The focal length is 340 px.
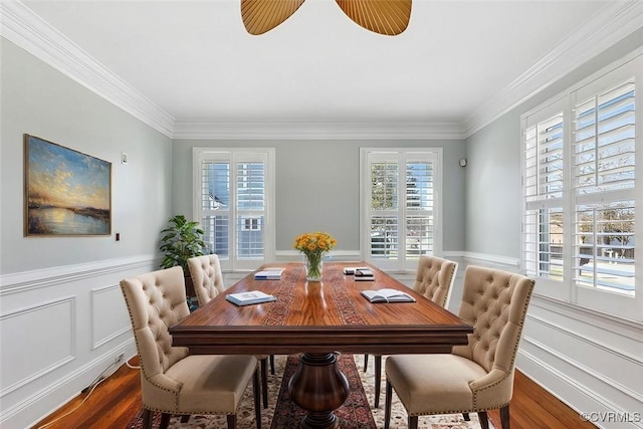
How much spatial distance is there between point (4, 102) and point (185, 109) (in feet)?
6.62

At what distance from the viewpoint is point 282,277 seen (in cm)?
264

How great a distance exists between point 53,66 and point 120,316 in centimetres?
218

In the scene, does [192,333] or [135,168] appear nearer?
[192,333]

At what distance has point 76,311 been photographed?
2623 millimetres

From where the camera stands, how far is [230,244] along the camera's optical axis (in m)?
4.39

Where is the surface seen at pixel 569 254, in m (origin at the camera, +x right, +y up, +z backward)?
(1.81, -0.29, -2.47)

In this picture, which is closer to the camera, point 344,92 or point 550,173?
point 550,173

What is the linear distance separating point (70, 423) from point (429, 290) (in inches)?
102

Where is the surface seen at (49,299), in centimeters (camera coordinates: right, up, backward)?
(-190, -60, -236)

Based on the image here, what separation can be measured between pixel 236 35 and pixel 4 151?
1.62 m

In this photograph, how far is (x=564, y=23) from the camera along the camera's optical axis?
7.37 feet

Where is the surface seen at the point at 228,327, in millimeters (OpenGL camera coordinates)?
(-386, -467, -1399)

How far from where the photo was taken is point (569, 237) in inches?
97.5

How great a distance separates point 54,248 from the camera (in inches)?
95.3

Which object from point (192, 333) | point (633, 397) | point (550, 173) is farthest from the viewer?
point (550, 173)

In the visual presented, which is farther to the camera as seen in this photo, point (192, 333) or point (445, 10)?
point (445, 10)

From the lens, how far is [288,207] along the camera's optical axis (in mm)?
4398

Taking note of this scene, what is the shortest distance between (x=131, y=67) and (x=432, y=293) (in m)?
3.09

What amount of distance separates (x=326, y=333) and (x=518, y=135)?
9.43 feet

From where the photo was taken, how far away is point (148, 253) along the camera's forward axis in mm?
3764

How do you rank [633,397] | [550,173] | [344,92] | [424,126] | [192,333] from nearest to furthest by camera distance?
[192,333]
[633,397]
[550,173]
[344,92]
[424,126]

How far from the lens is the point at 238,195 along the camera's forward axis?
14.4 ft
